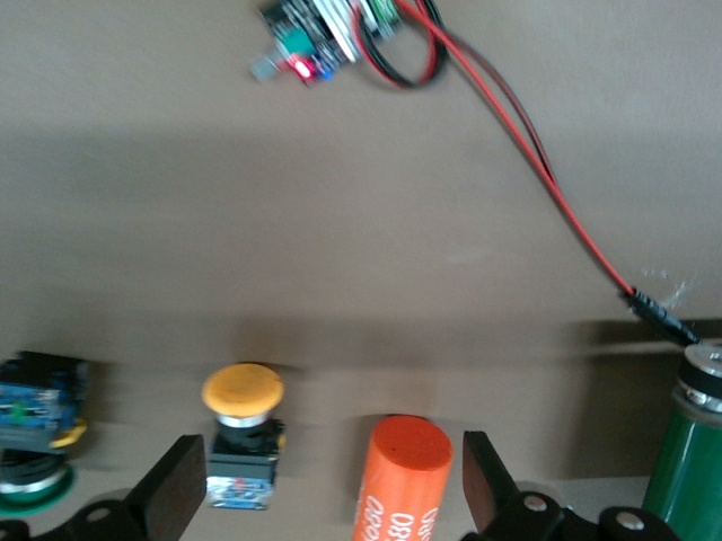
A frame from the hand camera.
Q1. Which is the far one, the spot at pixel 161,495 or the yellow button at pixel 243,435? Return JSON.
A1. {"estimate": "yellow button at pixel 243,435"}

Q2. Need depth of the spot at pixel 543,349 from the camera. In m, please. Return JSON.
A2. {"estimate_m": 0.252}

Q3. Is the camera more than 0.4 meters away from the spot at pixel 267,114? Return JSON.
A3. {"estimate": false}

Q4. What's the camera depth reading for the spot at pixel 520,154 in m? Return JSON.
A4. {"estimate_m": 0.211}

